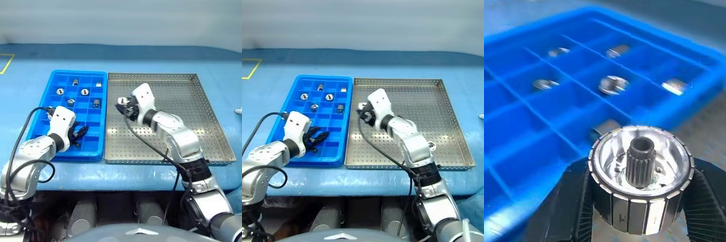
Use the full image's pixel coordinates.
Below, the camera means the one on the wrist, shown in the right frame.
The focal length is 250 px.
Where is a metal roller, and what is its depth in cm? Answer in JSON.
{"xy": [640, 179], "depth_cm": 8.0}
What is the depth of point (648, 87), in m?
0.269
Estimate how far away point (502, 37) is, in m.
0.292
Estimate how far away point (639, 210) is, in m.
0.074
